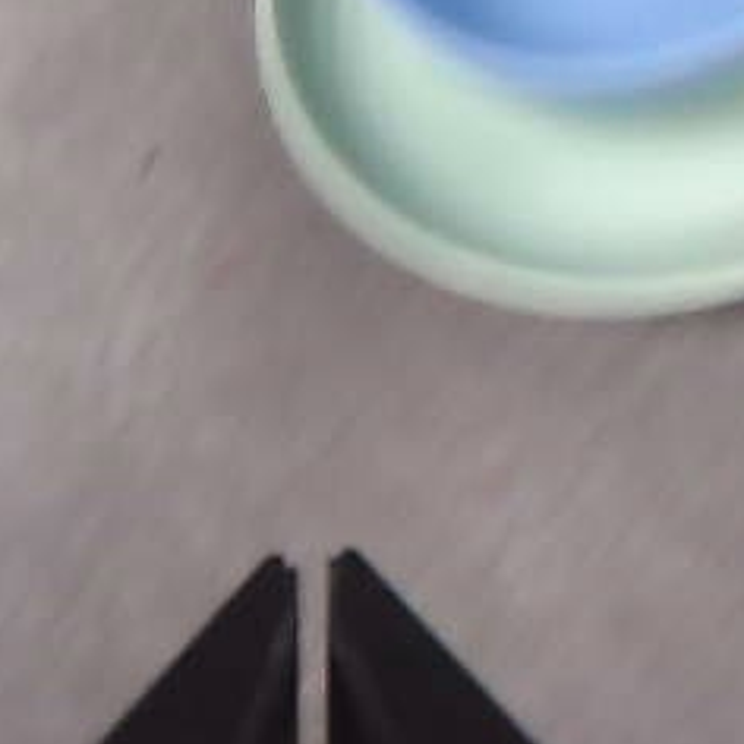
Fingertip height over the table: 21.4 cm
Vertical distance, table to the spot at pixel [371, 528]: 0.0 cm
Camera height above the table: 33.3 cm
